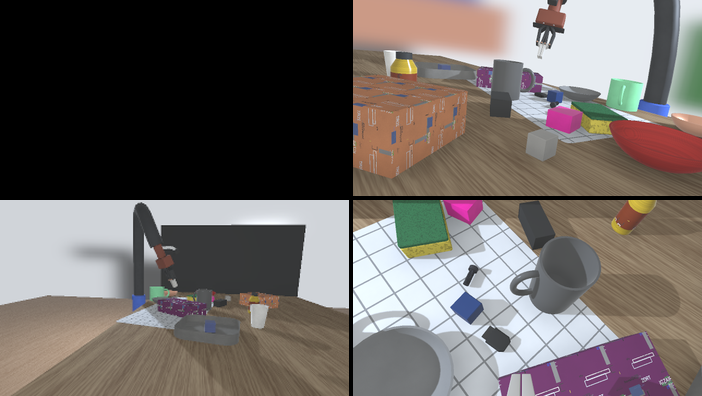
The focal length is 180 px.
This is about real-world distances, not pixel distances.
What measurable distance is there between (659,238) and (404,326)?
52.7 centimetres

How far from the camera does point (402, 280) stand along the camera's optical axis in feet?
0.936

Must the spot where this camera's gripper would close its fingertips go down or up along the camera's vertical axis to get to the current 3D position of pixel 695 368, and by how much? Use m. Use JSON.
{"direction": "down", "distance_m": 0.045}

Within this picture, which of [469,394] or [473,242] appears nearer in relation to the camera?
[469,394]

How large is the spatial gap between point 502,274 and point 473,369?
159 millimetres

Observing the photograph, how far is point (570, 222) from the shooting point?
38.4 cm

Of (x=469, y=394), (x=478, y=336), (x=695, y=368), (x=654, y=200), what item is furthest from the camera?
(x=654, y=200)

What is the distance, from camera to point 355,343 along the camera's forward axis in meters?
0.243

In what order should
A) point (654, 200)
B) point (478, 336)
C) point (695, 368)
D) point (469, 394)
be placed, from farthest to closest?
point (654, 200)
point (695, 368)
point (478, 336)
point (469, 394)

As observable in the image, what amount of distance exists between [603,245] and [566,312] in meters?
0.181

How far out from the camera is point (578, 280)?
283mm

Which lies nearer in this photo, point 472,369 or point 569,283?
point 472,369

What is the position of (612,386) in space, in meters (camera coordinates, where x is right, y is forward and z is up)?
(0.104, 0.213, -0.108)

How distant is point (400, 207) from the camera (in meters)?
0.298

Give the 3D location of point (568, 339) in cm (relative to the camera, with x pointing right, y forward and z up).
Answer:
(6.7, 28.5, -6.7)

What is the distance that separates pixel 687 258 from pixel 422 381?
22.01 inches

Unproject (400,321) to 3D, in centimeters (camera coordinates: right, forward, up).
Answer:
(-18.9, 26.1, -3.5)

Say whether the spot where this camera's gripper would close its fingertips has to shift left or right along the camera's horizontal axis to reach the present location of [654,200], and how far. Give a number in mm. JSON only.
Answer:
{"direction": "right", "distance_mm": 237}

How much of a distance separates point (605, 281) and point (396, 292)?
14.28 inches

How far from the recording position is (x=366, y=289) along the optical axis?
0.272m

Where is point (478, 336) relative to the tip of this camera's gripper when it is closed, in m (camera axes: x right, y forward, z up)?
(-0.070, 0.123, 0.015)

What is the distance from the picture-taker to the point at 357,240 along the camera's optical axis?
0.984 feet

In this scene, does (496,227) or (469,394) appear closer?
(469,394)

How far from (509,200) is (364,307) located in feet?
1.080

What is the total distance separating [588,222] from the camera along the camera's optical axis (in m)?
0.392

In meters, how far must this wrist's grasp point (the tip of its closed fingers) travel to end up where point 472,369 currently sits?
0.131

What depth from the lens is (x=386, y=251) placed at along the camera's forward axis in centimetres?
30.0
